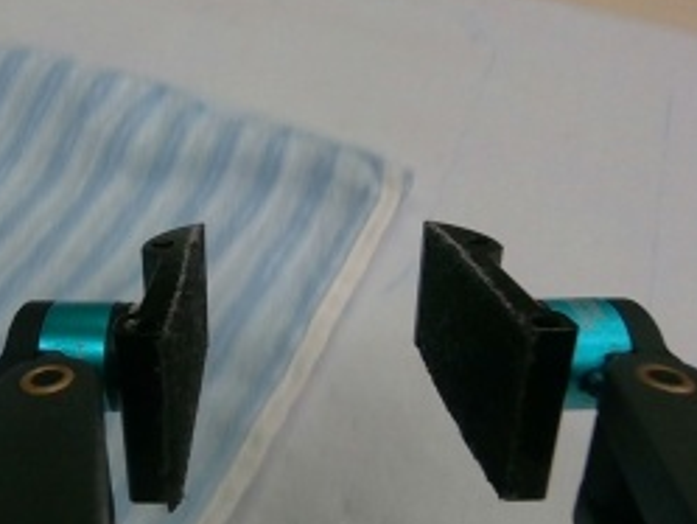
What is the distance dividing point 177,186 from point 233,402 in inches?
3.36

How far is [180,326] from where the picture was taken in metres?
0.08

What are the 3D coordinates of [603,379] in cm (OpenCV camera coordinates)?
(2.9, 1.4, 7.6)

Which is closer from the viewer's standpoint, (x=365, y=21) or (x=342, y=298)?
(x=342, y=298)

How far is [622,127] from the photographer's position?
0.26 meters

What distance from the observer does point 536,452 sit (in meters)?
0.08

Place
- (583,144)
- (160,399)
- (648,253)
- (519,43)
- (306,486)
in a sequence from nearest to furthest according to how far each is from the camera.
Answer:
(160,399)
(306,486)
(648,253)
(583,144)
(519,43)

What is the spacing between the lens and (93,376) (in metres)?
0.07

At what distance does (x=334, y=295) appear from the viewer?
19.7 centimetres

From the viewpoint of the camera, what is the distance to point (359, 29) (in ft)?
0.91

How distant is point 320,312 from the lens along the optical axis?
0.634 ft

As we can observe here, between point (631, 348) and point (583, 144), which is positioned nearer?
point (631, 348)

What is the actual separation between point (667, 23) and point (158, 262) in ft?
0.95

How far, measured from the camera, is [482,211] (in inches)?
8.78

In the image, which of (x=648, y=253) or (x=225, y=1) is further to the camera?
(x=225, y=1)

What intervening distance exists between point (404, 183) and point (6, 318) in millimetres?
144

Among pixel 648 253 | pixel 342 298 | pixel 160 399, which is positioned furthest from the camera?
pixel 648 253

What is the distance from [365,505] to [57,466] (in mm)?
123

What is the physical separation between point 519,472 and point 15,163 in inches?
8.20

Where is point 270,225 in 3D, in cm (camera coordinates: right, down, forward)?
(-2.8, -1.3, 21.0)

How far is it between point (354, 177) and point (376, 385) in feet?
0.27

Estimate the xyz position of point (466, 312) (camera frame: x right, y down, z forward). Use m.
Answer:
(0.017, 0.007, 0.093)

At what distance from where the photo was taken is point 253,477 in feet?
0.53
